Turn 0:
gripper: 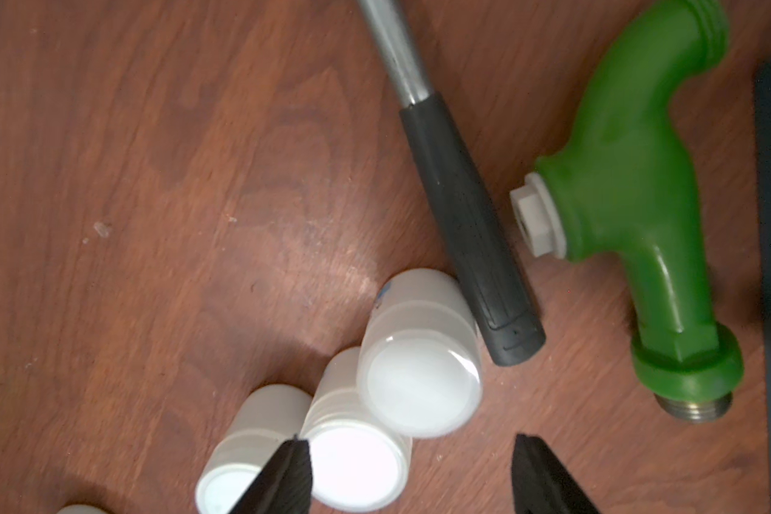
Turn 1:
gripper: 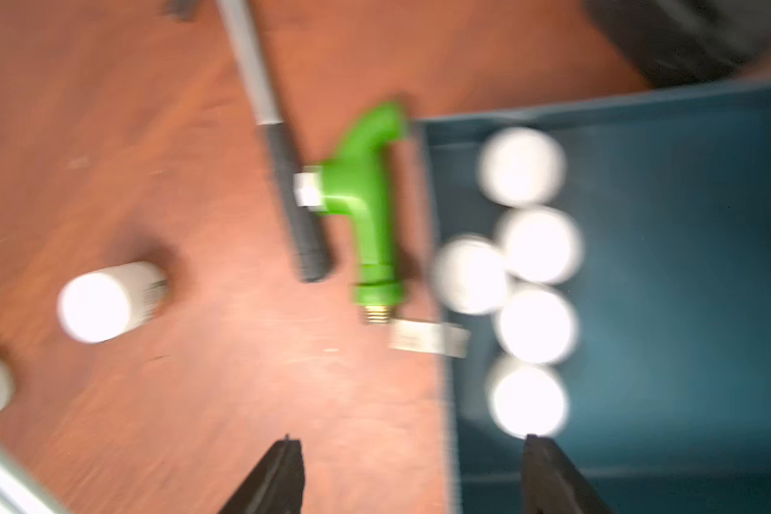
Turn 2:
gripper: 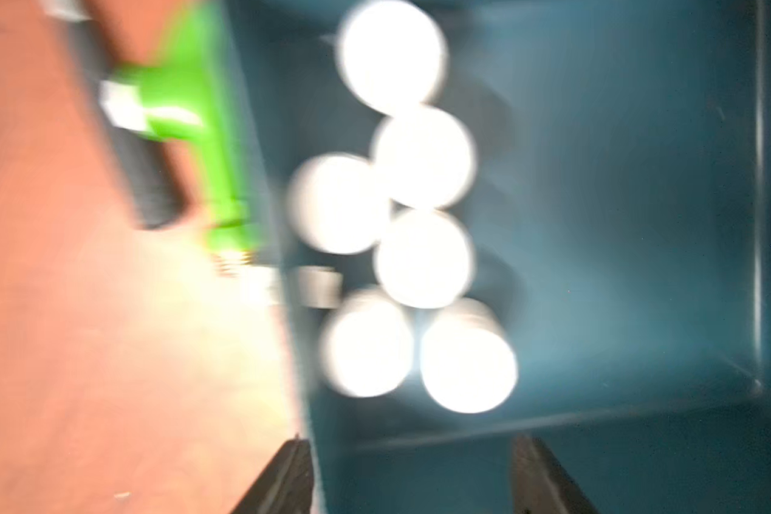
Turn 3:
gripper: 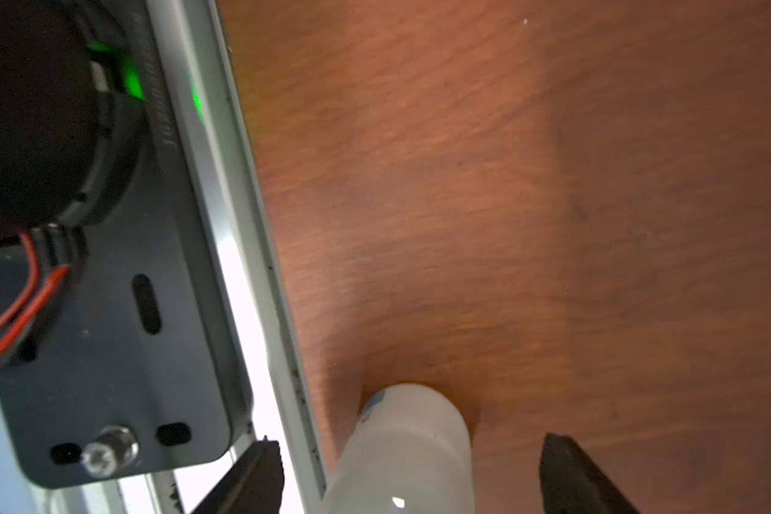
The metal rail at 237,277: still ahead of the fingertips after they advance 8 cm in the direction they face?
no
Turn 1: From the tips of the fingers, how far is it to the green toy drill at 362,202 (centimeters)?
It measures 13.0 cm.
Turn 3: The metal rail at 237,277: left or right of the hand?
From what I can see, left.
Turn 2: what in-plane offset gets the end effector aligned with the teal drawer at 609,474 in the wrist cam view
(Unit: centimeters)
7.8 cm to the right and 7.1 cm down, then it's aligned.
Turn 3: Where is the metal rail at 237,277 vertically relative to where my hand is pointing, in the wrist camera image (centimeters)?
About 2.7 cm up.
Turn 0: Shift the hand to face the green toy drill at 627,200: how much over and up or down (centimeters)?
Just 5.2 cm to the right and 4.9 cm up.
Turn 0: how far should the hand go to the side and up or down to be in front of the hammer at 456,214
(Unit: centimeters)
That's 1.0 cm to the right and 4.1 cm up.
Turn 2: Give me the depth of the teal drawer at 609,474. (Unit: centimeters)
Close to 16.9 cm.
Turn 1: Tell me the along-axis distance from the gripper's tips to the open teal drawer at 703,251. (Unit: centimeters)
Estimated 12.7 cm.
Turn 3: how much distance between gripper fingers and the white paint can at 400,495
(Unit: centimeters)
About 1.1 cm.
